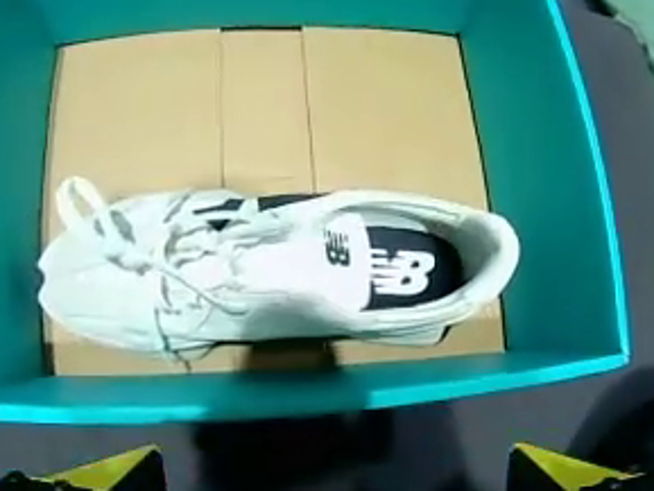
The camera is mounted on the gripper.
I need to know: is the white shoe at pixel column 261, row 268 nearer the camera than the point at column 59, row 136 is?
Yes.

